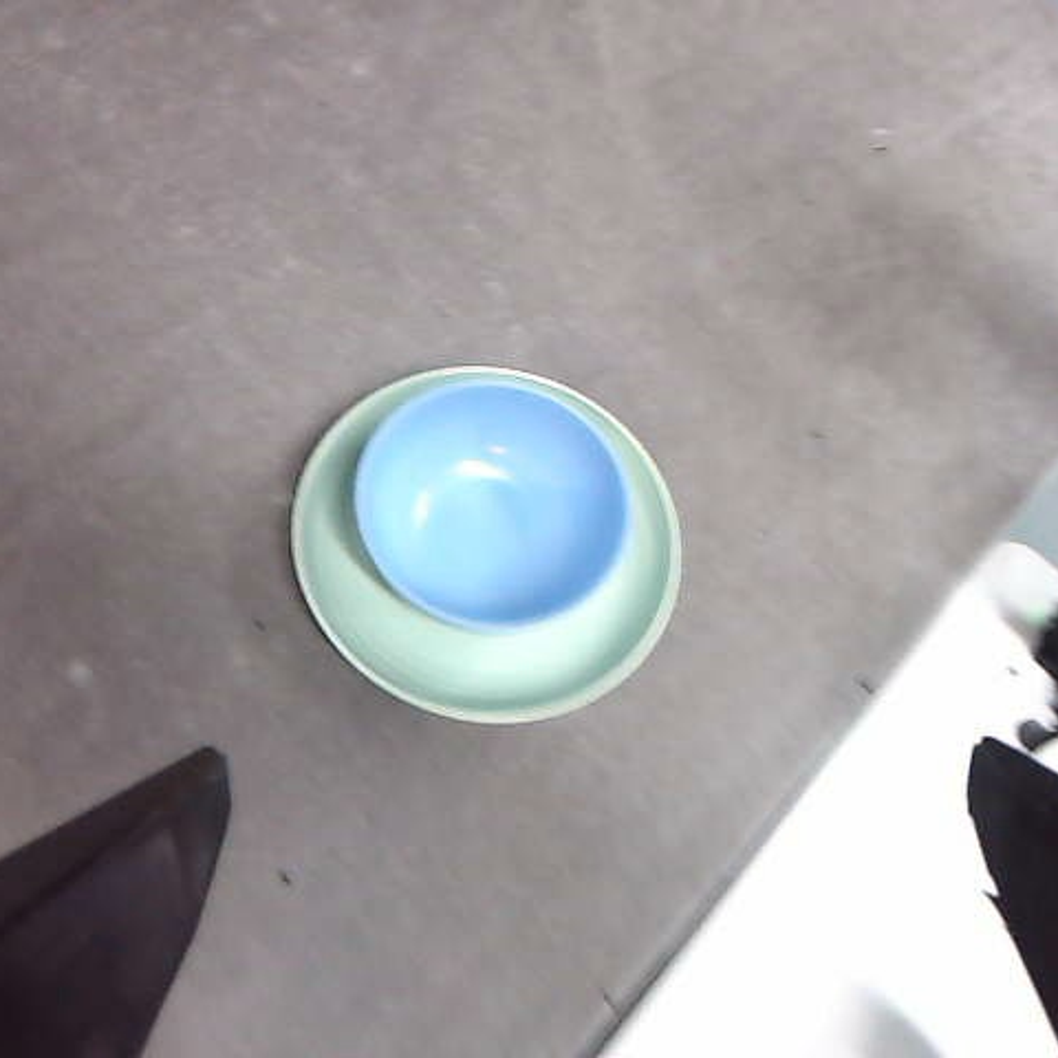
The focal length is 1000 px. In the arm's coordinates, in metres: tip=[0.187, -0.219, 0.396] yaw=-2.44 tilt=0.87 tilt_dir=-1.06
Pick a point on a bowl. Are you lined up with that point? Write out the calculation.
Bowl: at (490, 501)
Where the gripper would land if lowered straight down: (426, 985)
Offset right in the picture: about 0.014 m
Offset up in the picture: about 0.235 m
Picture right, in the arm's axes = (cos(yaw), sin(yaw)) = (cos(-2.44), sin(-2.44)) = (-0.764, -0.645)
Picture up, in the arm's axes = (-sin(yaw), cos(yaw)) = (0.645, -0.764)
Move = offset right * picture right + offset up * picture up = 0.014 * (-0.764, -0.645) + 0.235 * (0.645, -0.764) = (0.141, -0.189) m
Target = tip + move = (0.187, -0.219) + (0.141, -0.189) = (0.328, -0.408) m
Distance to move = sqrt(0.141^2 + (-0.189)^2) = 0.236 m
Lined up (within 0.02 m)? 0.236 >= 0.02, so no
